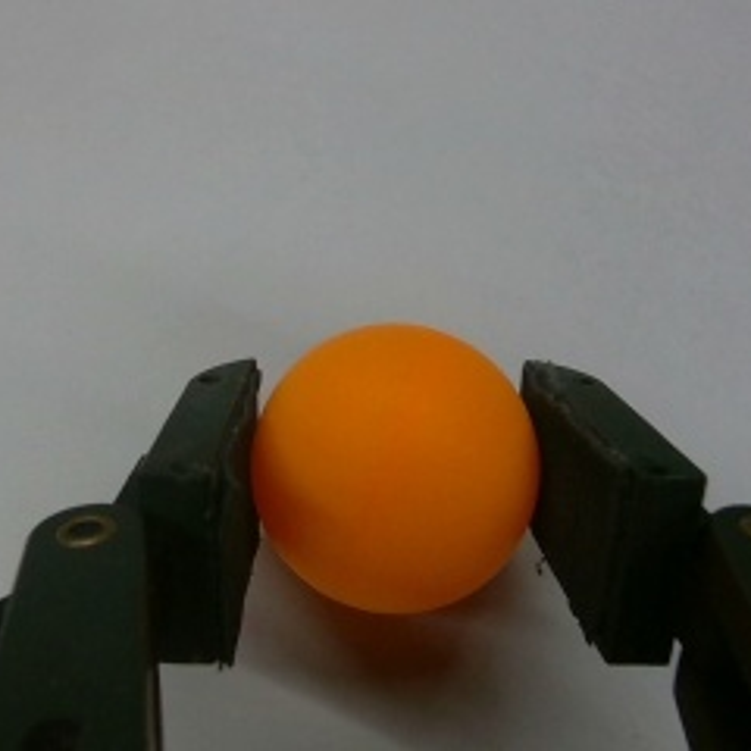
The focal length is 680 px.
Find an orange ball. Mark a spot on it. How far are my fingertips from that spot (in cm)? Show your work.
Where the fingertips would meet: at (387, 426), depth ~ 11.2 cm
Orange ball: at (395, 445), depth ~ 8.1 cm
Forward = object depth - fingertip depth = 8.1 - 11.2 = -3.1 cm
Right of the fingertips ~ -0.1 cm
Down from the fingertips ~ 0.0 cm
Total distance = sqrt(forward**2 + right**2 + down**2) = sqrt((-3.1)**2 + (-0.1)**2 + 0.0**2) = 3.1 cm
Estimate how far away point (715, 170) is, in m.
0.170
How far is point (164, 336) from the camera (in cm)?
13.4
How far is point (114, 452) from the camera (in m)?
0.121
